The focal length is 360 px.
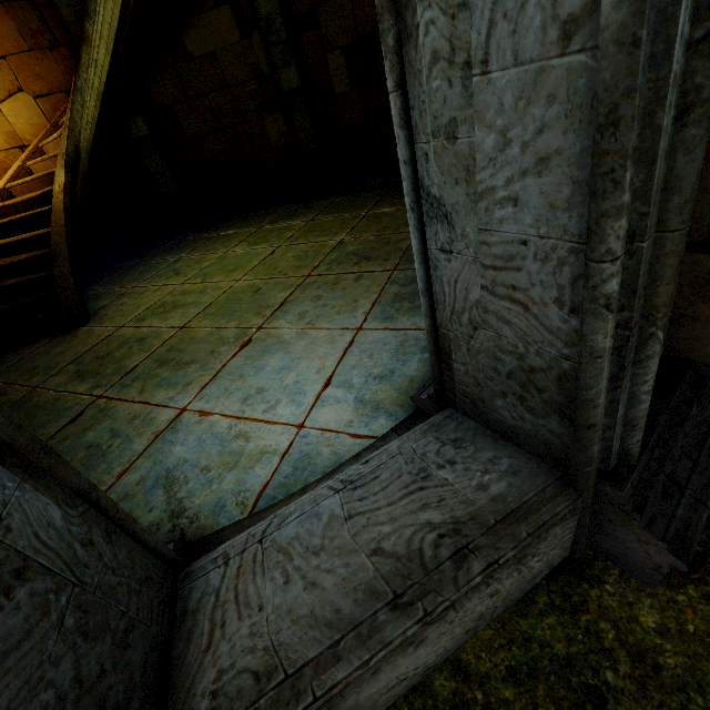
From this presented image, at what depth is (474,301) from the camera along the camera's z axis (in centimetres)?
130

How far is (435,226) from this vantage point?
4.13 ft

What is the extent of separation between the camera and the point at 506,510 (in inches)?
53.7

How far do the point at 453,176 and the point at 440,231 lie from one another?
0.19 metres

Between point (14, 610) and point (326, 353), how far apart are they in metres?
2.30

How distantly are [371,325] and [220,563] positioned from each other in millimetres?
2128

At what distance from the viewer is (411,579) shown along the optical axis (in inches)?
49.6

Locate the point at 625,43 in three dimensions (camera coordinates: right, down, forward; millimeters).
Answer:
(482, -555, 633)

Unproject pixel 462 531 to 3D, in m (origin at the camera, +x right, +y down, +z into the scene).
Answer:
(0.41, 0.67, 1.34)

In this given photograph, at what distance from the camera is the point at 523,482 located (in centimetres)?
144

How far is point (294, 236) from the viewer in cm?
584

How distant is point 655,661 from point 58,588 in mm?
1969

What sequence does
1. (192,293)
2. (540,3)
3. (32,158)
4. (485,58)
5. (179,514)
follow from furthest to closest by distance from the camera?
(32,158) → (192,293) → (179,514) → (485,58) → (540,3)

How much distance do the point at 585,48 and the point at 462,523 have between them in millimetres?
1421

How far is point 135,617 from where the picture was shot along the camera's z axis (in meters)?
1.16

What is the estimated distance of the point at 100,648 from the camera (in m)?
0.99

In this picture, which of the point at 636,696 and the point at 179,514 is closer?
the point at 636,696

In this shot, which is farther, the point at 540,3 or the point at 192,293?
the point at 192,293

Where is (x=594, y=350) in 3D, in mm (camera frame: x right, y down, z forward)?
(669, -14, 994)

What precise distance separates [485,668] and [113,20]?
7.99 m

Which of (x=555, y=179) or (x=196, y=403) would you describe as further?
(x=196, y=403)

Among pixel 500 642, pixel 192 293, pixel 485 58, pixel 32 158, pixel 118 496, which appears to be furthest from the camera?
pixel 32 158

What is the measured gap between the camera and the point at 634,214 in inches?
33.8
